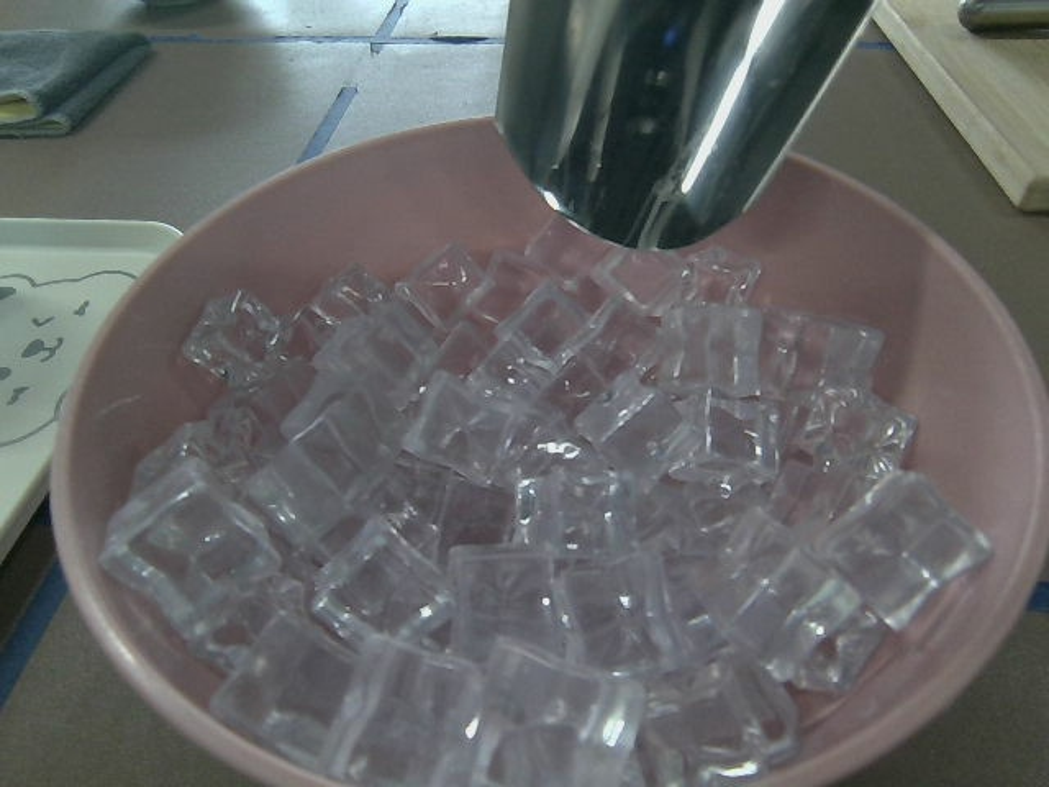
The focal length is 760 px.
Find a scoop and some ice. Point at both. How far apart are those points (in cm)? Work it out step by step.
Scoop: at (649, 115), depth ≈ 15.5 cm
Ice: at (559, 720), depth ≈ 12.4 cm
Difference across the image ≈ 11.2 cm
Depth difference = 15.5 - 12.4 = 3.1 cm
Distance = √(difference across the image² + depth difference²) = √(11.2² + 3.1²) = 11.6 cm
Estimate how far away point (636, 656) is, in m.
0.156
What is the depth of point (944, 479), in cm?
16.6
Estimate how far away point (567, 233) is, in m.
0.249
